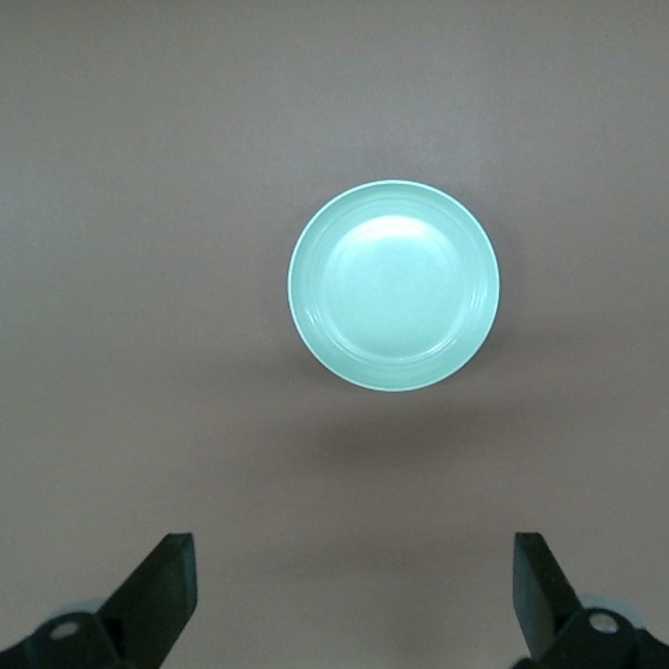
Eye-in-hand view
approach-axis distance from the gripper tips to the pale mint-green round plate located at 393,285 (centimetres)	36.6
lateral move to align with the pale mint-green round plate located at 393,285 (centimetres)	right 1.3
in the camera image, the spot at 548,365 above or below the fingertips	above
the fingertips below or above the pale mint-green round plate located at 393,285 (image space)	below
